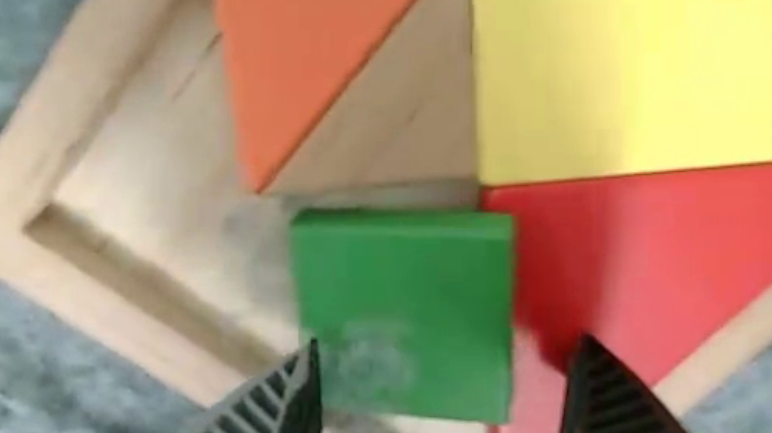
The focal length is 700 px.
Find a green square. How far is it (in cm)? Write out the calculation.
Location: (401, 309)
Edges: (299, 317), (511, 317)
Apparent size = 511 - 299 = 212 px
Actual size: about 3.6 cm
Depth = focal length * actual size / apparent size = 700 * 3.6 / 212 = 11.9 cm
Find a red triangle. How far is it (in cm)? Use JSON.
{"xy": [678, 263], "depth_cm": 12.1}
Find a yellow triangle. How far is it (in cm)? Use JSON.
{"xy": [646, 45], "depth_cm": 10.7}
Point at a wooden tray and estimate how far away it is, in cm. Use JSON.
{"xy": [10, 216], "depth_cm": 11.5}
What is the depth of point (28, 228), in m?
0.12
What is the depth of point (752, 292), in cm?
12.4
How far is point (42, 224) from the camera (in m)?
0.12
